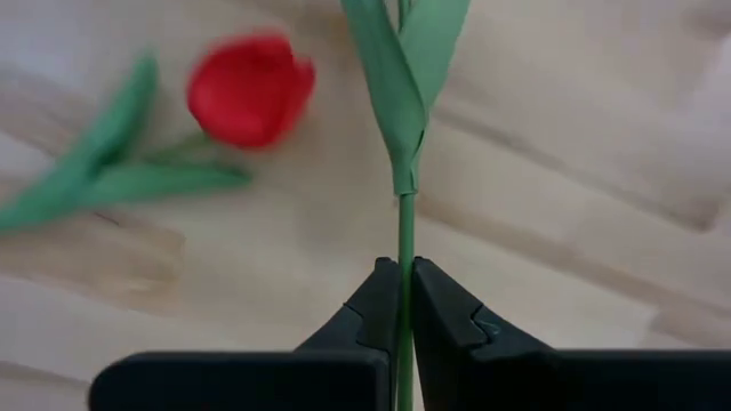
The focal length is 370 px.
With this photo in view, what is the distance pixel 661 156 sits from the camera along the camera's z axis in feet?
0.571

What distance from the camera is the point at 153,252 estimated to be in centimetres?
16.5

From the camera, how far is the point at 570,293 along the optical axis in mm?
190

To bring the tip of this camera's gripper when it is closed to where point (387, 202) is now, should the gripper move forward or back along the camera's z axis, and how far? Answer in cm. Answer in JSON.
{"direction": "forward", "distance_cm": 5.9}

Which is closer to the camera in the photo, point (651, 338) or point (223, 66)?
point (223, 66)

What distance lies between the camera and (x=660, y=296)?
0.641 ft

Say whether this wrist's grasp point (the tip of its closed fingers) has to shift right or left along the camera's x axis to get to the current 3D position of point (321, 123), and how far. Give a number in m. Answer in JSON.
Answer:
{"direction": "left", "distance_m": 0.030}

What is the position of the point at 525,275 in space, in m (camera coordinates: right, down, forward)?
(0.079, 0.033, 0.185)

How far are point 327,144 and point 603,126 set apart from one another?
12.6cm

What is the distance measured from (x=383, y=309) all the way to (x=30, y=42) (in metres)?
0.170

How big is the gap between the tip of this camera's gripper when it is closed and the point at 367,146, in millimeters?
70

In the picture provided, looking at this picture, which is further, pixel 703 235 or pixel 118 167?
pixel 703 235

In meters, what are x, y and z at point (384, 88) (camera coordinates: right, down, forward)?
(0.005, -0.038, 0.117)

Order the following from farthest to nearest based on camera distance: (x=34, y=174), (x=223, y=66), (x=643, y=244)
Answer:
(x=643, y=244)
(x=34, y=174)
(x=223, y=66)

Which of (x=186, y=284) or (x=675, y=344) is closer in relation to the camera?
(x=186, y=284)

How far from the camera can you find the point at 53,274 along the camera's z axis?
0.164 meters

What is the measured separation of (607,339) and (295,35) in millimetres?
219

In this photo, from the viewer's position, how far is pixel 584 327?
196 mm

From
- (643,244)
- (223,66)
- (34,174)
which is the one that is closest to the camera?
(223,66)

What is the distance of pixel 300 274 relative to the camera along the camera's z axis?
174 mm

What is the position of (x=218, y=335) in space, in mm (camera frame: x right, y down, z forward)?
(-73, 61, 178)

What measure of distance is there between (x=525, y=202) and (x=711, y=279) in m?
0.118

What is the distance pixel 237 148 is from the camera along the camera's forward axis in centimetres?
15.6

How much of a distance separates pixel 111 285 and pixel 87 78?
90 millimetres

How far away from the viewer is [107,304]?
17.0 cm

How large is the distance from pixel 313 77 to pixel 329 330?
107mm

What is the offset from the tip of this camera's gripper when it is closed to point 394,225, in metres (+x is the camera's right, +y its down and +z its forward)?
(0.002, -0.011, 0.062)
